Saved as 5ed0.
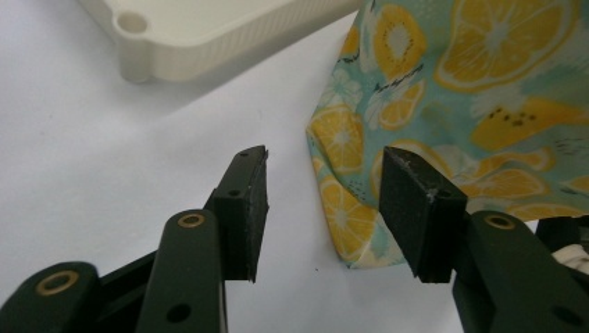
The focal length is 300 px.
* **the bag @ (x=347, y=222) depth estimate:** 178 mm
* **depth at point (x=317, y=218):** 189 mm
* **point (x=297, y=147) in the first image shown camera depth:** 201 mm
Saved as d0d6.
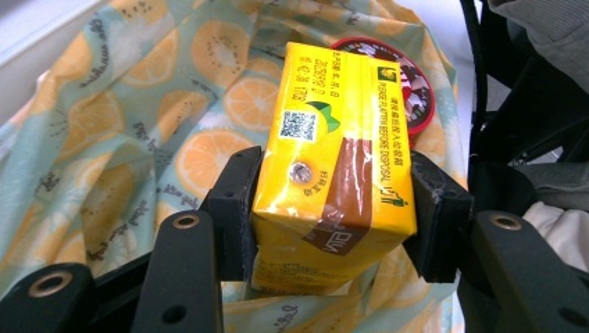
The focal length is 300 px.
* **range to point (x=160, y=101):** 172 mm
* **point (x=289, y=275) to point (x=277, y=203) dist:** 50 mm
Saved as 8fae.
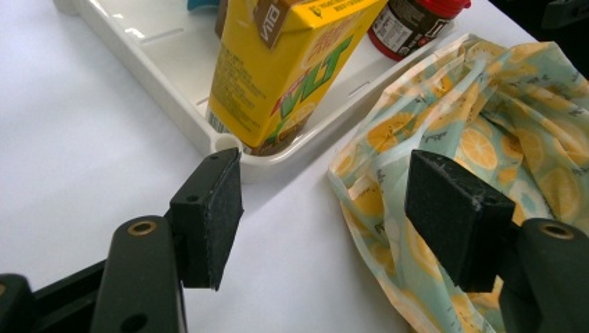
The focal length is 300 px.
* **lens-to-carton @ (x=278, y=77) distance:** 134 mm
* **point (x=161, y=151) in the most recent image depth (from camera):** 185 mm
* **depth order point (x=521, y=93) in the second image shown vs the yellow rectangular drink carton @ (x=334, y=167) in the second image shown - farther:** Point (x=521, y=93) in the second image shown
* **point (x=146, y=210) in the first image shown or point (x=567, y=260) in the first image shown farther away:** Point (x=567, y=260) in the first image shown
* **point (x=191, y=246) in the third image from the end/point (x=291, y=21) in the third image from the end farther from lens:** Point (x=291, y=21) in the third image from the end
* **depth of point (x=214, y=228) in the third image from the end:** 71 mm
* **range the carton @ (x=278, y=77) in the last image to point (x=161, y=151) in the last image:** 95 mm
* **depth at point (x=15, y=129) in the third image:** 163 mm
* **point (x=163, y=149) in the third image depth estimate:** 186 mm
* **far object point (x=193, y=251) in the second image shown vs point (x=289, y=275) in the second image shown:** Point (x=289, y=275) in the second image shown
